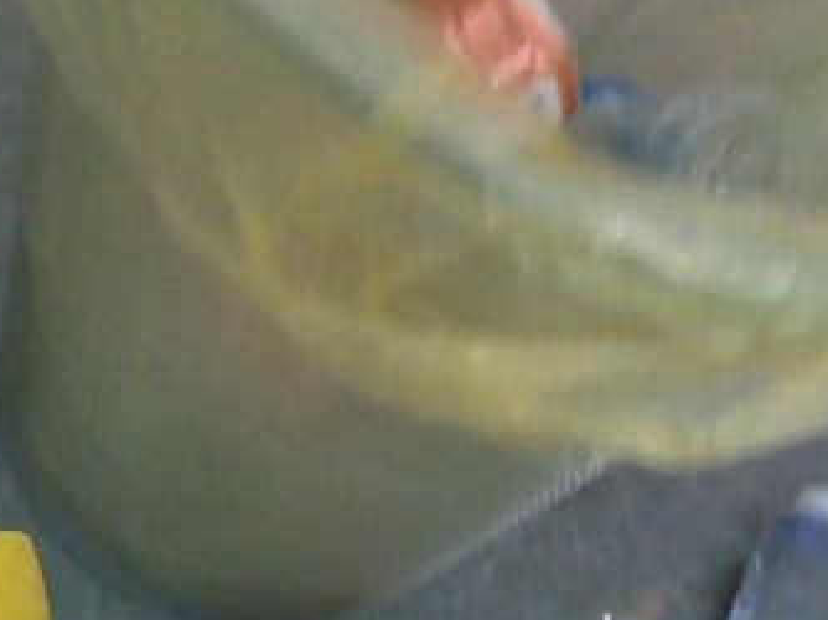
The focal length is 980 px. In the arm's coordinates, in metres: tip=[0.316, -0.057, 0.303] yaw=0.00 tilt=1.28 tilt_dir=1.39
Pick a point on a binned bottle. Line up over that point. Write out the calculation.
Binned bottle: pixel (494, 33)
Going straight down, the gripper lands: below the picture
Offset right in the picture ~ 0.033 m
Offset up in the picture ~ 0.192 m
Picture right, in the arm's axes = (cos(yaw), sin(yaw)) = (cos(0.00), sin(0.00)) = (1.000, 0.000)
Picture up, in the arm's axes = (-sin(yaw), cos(yaw)) = (0.000, 1.000)
Move = offset right * picture right + offset up * picture up = 0.033 * (1.000, 0.000) + 0.192 * (0.000, 1.000) = (0.033, 0.192) m
Goal = tip + move = (0.316, -0.057) + (0.033, 0.192) = (0.349, 0.135) m
Distance to move = sqrt(0.033**2 + 0.192**2) = 0.195 m
Lined up already (within 0.02 m)? 0.195 >= 0.02, so no
